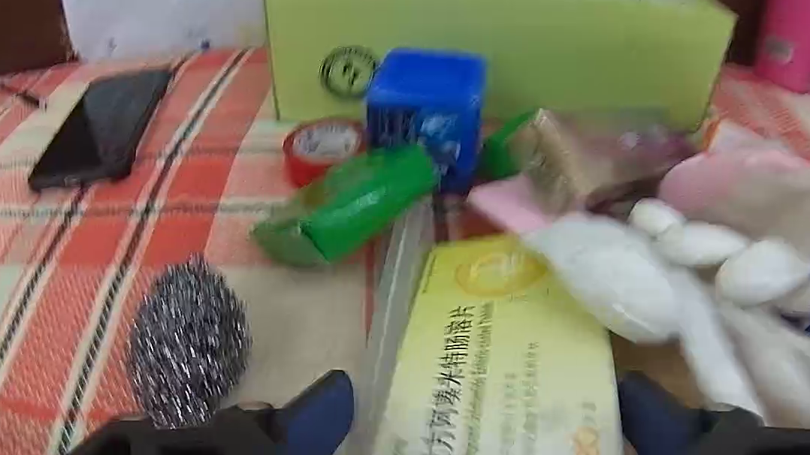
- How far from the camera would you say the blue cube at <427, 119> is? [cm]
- 25.5 cm
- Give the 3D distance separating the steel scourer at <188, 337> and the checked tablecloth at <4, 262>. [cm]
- 16.3 cm
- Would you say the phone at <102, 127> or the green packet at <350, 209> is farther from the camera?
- The phone
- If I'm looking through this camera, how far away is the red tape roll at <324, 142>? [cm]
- 27.9 cm
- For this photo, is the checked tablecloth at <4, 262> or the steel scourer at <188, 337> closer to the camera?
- The steel scourer
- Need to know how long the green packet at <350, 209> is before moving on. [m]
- 0.084 m
